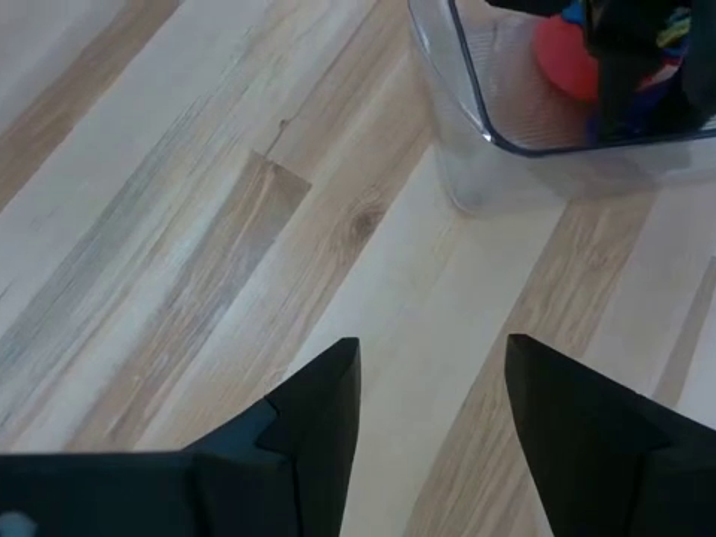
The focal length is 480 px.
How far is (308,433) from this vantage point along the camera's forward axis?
6.4 cm

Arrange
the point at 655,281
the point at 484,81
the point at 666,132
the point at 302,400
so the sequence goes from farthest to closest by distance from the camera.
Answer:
the point at 484,81, the point at 655,281, the point at 666,132, the point at 302,400

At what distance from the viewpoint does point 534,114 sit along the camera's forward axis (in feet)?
0.95

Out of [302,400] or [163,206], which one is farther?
[163,206]

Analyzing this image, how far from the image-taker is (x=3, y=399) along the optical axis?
0.25 meters

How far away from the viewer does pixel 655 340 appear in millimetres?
259

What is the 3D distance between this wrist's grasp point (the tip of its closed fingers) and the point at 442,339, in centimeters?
15.3

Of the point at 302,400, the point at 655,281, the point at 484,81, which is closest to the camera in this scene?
the point at 302,400

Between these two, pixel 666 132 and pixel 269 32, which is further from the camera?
pixel 269 32

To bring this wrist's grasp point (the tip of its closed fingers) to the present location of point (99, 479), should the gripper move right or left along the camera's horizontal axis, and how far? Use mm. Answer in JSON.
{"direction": "left", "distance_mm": 36}

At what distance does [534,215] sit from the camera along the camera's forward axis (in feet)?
0.90

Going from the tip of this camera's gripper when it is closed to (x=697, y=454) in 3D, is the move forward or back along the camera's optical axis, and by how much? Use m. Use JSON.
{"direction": "back", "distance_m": 0.054}

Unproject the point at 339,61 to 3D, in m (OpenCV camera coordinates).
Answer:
(-0.011, -0.126, 0.296)

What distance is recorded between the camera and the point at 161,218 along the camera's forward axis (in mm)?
270

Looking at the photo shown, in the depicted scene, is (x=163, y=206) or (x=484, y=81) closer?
(x=163, y=206)

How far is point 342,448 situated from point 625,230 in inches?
10.01

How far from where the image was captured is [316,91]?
0.29m

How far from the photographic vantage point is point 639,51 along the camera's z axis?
18.7 centimetres

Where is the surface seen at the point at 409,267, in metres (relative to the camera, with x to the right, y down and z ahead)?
(0.029, 0.000, 0.267)

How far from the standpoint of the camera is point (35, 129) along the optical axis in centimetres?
28.1

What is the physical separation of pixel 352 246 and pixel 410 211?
0.129 feet

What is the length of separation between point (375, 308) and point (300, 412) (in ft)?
0.63

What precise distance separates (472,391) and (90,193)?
0.23 metres

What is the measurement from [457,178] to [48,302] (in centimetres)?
23.0

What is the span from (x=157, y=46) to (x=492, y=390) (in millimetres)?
278

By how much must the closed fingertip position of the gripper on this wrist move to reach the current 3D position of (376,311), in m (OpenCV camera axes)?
(-0.007, 0.003, 0.152)

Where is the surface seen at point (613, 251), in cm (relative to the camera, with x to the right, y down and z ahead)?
(14.9, -1.0, 27.1)
